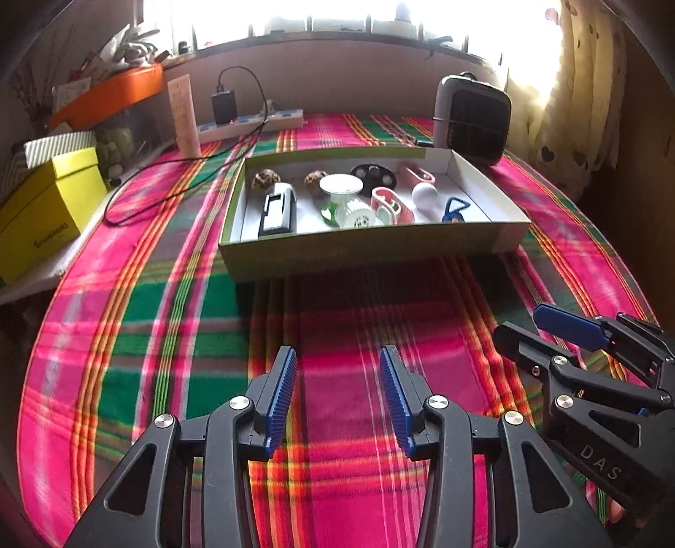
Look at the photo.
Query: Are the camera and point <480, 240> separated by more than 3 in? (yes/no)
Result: Yes.
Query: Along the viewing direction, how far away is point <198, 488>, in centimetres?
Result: 8.6 cm.
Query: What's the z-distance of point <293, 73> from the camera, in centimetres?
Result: 45.0 cm.
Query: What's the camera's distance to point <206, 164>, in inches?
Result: 12.5 in.
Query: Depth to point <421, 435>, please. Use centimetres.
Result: 6.7 cm.
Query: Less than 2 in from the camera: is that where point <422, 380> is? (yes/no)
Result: No.
